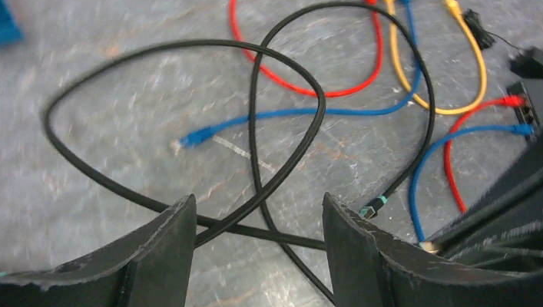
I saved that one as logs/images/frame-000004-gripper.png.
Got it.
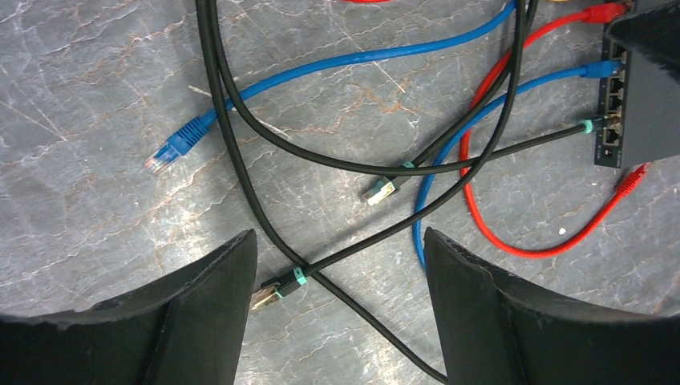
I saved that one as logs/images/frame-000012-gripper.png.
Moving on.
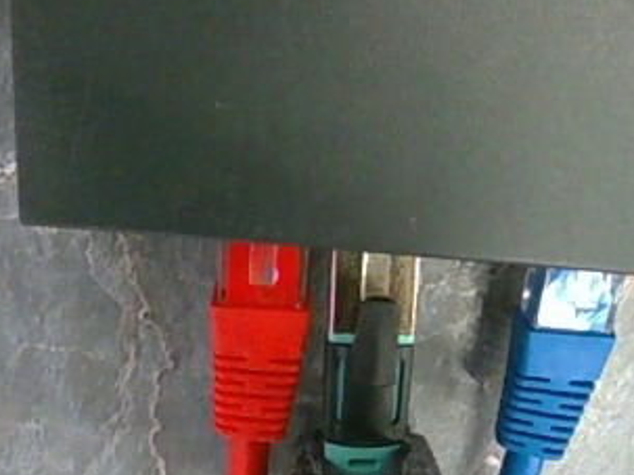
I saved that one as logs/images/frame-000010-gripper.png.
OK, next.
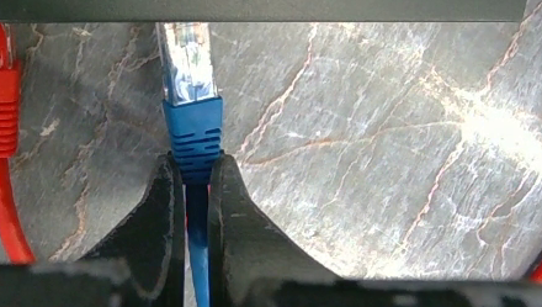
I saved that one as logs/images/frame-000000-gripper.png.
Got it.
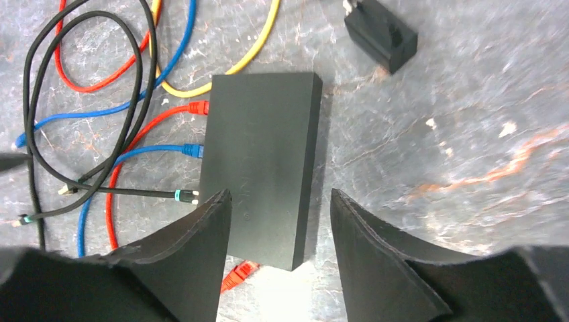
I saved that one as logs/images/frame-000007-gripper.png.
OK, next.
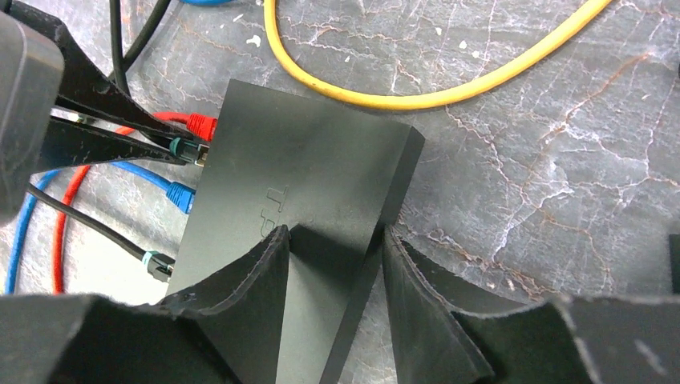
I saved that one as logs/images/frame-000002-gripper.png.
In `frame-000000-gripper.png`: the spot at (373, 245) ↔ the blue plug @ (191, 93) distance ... 9.7 centimeters
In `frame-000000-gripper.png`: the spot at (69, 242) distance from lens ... 15.0 centimeters
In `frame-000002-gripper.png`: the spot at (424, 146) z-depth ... 15.4 centimeters
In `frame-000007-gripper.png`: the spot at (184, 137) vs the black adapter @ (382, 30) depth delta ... 10.8 centimeters
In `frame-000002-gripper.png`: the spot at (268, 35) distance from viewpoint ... 19.2 centimeters
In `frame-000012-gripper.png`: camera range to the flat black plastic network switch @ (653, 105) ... 29.9 centimeters
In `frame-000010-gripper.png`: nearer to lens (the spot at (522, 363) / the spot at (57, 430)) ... The spot at (522, 363)
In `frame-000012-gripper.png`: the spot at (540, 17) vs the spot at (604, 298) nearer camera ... The spot at (540, 17)
